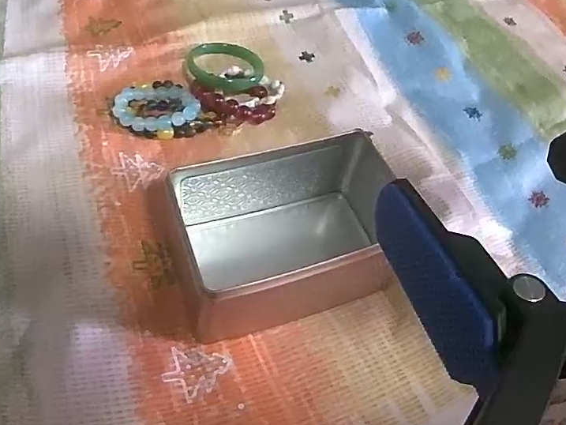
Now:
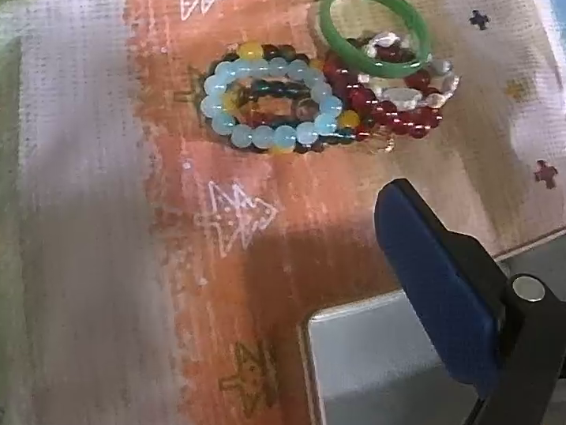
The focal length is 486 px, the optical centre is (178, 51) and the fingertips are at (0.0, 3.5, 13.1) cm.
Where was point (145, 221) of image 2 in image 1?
[79, 172]
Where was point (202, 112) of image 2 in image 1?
[113, 115]
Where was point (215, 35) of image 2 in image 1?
[121, 80]
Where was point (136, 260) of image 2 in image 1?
[73, 193]
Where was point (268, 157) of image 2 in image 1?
[157, 141]
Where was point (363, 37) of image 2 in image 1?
[218, 72]
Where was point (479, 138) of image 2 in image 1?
[305, 120]
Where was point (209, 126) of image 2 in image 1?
[118, 123]
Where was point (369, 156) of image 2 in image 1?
[225, 137]
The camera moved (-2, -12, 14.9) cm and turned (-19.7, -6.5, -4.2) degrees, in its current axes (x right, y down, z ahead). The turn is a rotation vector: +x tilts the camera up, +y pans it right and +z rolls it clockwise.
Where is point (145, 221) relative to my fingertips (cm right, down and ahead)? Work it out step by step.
Same point in image 1: (79, 172)
Lens distortion: small
With the camera's turn undone = (79, 172) rotated by (19.7, 6.5, 4.2) degrees = (135, -4)
Disparity in y = -4 - 221 = -225 px
Pixels from centre = -4 - 51 = -55 px
Depth = (focal length * move down - pixels from centre * move ahead) / disparity = (486 * (-12) - (-55) * 14.9) / (-225) = (-5832 - (-819.5)) / (-225) = -5012.5 / (-225) = 22.3 cm
Right of the camera ≈ -1.6 cm
Down from the camera ≈ 8.2 cm
From the fingertips = (right, down, depth) - fingertips = (-1.6, 8.2, 22.3) - (0.0, 3.5, 13.1) = (-1.6, 4.7, 9.2) cm
Between the fingers? no
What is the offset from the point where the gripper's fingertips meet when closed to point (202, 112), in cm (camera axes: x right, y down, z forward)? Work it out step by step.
Same point in image 1: (113, 115)
Lens distortion: small
With the camera's turn undone = (113, 115) rotated by (19.7, 6.5, 4.2) degrees = (170, -57)
Disparity in y = -57 - 112 = -169 px
Pixels from centre = -57 - 51 = -108 px
Depth = (focal length * move down - pixels from centre * move ahead) / disparity = (486 * (-12) - (-108) * 14.9) / (-169) = (-5832 - (-1609.2)) / (-169) = -4222.8 / (-169) = 25.0 cm
Right of the camera = (x - centre x) * depth / focal length = (202 - 178) * 25.0 / 486 = 1.2 cm
Down from the camera = (y - centre y) * depth / focal length = (112 - 51) * 25.0 / 486 = 3.1 cm
From the fingertips = (right, down, depth) - fingertips = (1.2, 3.1, 25.0) - (0.0, 3.5, 13.1) = (1.2, -0.4, 11.9) cm
Between the fingers? no
